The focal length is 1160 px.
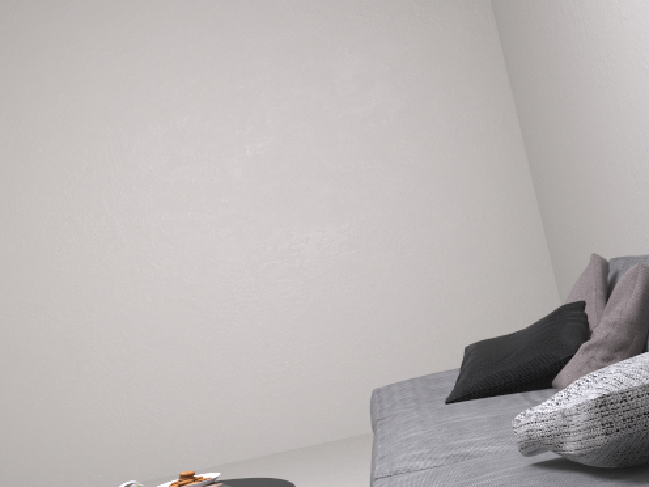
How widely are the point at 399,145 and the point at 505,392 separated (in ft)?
13.7

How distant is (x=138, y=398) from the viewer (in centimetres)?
726

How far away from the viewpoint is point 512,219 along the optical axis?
7.19 meters

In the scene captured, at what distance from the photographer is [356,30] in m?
7.29

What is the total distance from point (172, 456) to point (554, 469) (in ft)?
18.2

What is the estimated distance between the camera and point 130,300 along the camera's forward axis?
7294 millimetres

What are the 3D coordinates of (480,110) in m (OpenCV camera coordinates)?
(0.97, -0.82, 7.23)

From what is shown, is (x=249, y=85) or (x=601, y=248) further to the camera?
(x=249, y=85)

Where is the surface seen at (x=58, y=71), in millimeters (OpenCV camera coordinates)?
(-1704, -1100, 7387)

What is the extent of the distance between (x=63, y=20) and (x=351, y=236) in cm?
231

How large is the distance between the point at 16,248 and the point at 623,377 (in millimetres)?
6114

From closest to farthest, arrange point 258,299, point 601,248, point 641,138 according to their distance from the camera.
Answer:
point 641,138
point 601,248
point 258,299

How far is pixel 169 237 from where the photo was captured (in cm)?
730

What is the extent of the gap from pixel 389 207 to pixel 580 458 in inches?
215

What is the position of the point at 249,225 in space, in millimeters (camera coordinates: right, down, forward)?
(-474, -111, 7277)

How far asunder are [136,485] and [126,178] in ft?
15.7

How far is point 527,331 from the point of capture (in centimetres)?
336

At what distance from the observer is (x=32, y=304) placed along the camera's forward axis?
7327 millimetres

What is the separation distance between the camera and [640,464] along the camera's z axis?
182cm

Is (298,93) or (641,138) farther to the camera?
(298,93)

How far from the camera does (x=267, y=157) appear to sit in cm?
729

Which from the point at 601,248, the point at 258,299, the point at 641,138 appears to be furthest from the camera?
the point at 258,299
